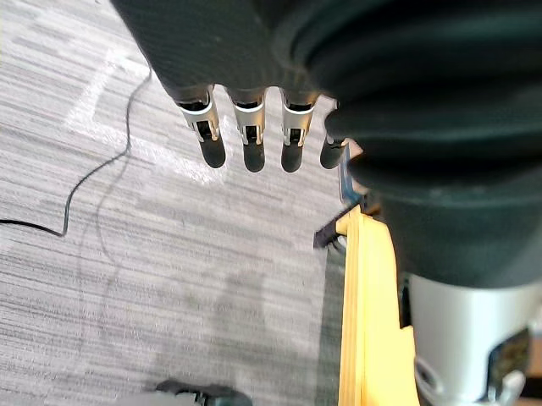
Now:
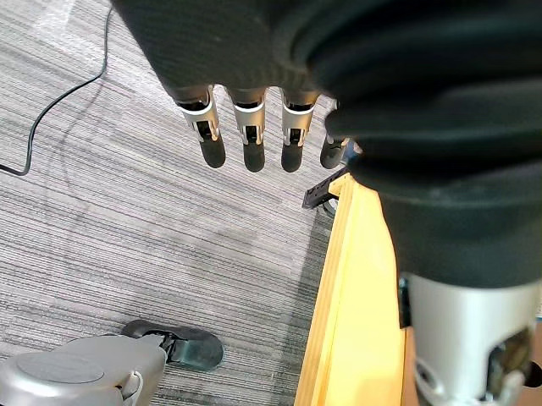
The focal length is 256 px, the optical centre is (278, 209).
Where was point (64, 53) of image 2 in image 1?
[93, 139]
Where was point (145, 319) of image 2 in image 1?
[174, 379]
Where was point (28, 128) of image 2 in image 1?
[63, 205]
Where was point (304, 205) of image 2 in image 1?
[315, 246]
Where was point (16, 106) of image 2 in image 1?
[53, 188]
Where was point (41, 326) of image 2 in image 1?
[77, 395]
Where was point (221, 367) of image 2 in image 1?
out of view
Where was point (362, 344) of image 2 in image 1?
[394, 381]
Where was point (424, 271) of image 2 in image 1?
on the gripper
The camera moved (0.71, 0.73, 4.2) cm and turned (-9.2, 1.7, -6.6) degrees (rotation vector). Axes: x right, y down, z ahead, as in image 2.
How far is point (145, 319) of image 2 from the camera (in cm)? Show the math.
Same point in image 1: (174, 379)
Lens distortion: small
Without the rotation = (174, 379) rotated by (9.2, -1.7, 6.6) degrees = (159, 315)
Disparity in x = 159 - 145 = 14 px
Pixels from centre = 159 - 278 = -119 px
Depth = (focal length · move right - pixels from centre · move ahead) / disparity = (256 · 0.71 - (-119) · 4.2) / 14 = (181.76 - (-499.8)) / 14 = 681.56 / 14 = 48.7 cm
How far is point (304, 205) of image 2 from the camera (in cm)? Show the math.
Same point in image 1: (315, 246)
Lens distortion: small
Without the rotation = (315, 246) rotated by (9.2, -1.7, 6.6) degrees = (305, 208)
Disparity in y = 208 - 205 = 3 px, too small to triangulate
Estimated depth ≈ 66.3 cm
